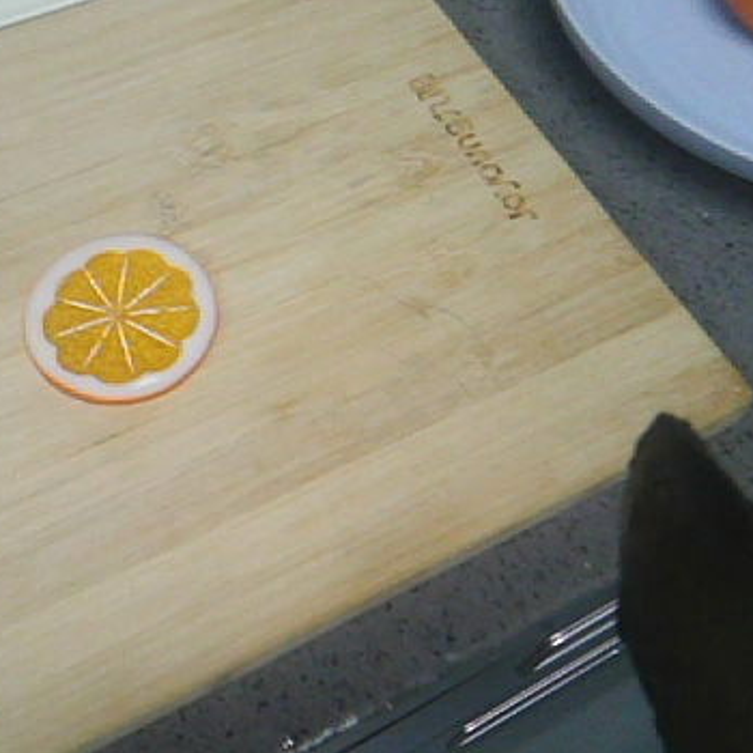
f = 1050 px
What camera-frame translation would place the orange slice at (121, 308) exactly where the cutting board at (446, 351) is (left/right, up/down, forward/back)? Answer in cm. -> Right 9.8 cm / down 1.3 cm / back 0.1 cm
Is the orange slice too wide for the fingers, given they open to 7.6 cm? Reply YES or NO. -> NO
